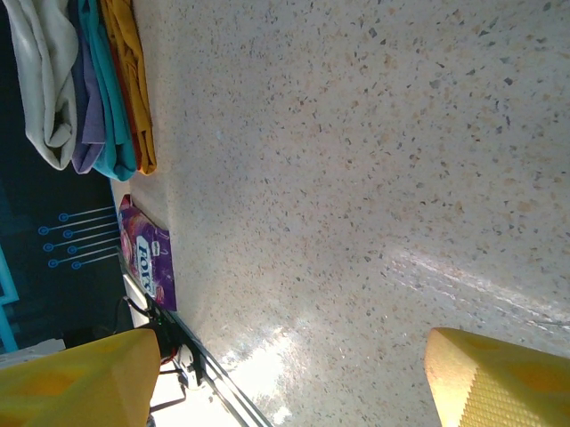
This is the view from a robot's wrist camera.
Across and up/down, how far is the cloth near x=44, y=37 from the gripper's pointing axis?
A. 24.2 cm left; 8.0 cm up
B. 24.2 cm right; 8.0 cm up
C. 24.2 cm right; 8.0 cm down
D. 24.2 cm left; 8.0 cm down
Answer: A
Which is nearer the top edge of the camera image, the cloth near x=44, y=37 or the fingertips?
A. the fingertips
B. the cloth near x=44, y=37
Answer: B
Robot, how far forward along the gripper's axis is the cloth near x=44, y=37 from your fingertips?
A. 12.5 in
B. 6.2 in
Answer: A
